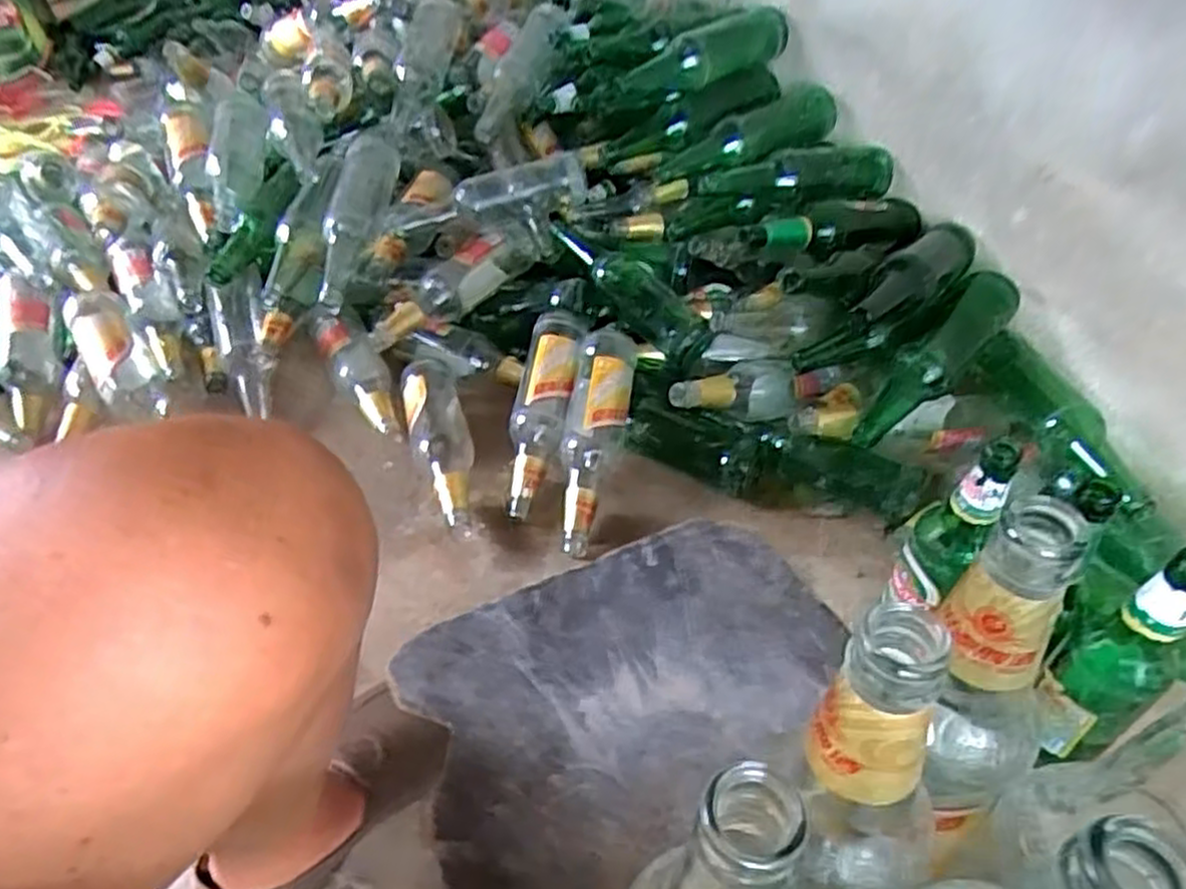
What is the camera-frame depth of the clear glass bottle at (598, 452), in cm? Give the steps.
Opposite edges: (615, 329), (569, 555)
Real size across the line of sight ≈ 26.2 cm
Size in the image = √((615 - 569)² + (555 - 329)²) = 231 px
Focal length ≈ 790 px
Depth = focal length · real size / size in the image = 790 · 26.2 / 231 = 89.6 cm
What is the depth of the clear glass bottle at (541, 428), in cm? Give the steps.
Opposite edges: (563, 311), (513, 519)
Real size across the line of sight ≈ 25.4 cm
Size in the image = √((563 - 513)² + (519 - 311)²) = 214 px
Depth = focal length · real size / size in the image = 790 · 25.4 / 214 = 93.8 cm
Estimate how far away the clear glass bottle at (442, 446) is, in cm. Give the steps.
Opposite edges: (418, 359), (466, 532)
Real size across the line of sight ≈ 21.3 cm
Size in the image = √((466 - 418)² + (532 - 359)²) = 180 px
Depth = focal length · real size / size in the image = 790 · 21.3 / 180 = 93.5 cm
